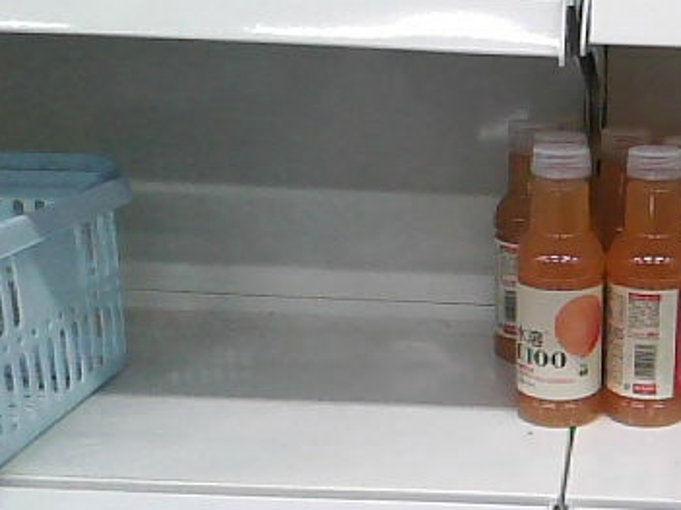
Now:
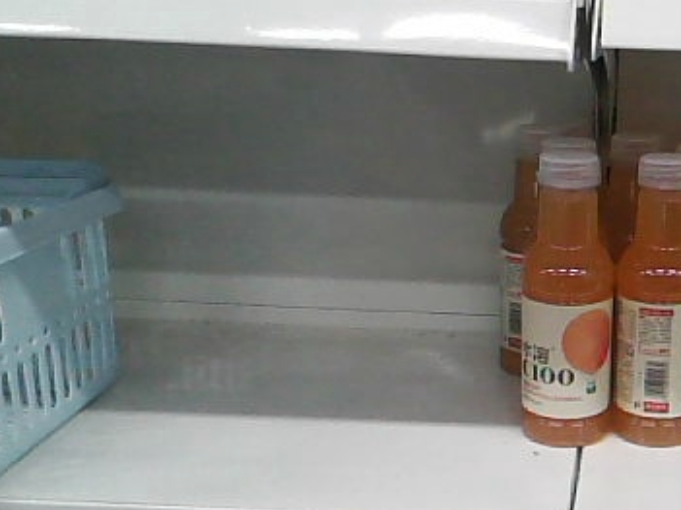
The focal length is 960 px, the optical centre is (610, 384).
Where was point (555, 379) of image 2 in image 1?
[549, 361]
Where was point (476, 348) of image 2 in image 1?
[472, 335]
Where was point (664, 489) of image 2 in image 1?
[652, 466]
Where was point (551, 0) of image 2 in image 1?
[543, 0]
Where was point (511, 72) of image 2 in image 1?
[504, 69]
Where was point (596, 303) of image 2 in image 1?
[587, 289]
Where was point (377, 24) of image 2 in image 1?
[377, 22]
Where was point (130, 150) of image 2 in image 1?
[136, 144]
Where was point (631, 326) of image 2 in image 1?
[621, 311]
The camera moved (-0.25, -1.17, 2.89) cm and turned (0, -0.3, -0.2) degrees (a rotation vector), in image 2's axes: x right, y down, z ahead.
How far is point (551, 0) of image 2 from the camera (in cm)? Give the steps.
Same point in image 1: (543, 0)
Lens distortion: small
With the camera's turn undone = (543, 0) rotated by (0, 0.3, 0.2) degrees = (549, 0)
Parallax in x = 549 − 551 = -2 px, too small to triangulate
Estimated depth ≈ 45.1 cm
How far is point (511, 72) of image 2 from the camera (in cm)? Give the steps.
Same point in image 1: (504, 69)
Lens distortion: small
With the camera's turn undone = (504, 69) rotated by (0, 0.3, 0.2) degrees = (510, 69)
Parallax in y = 69 − 72 = -3 px, too small to triangulate
Estimated depth ≈ 79.6 cm
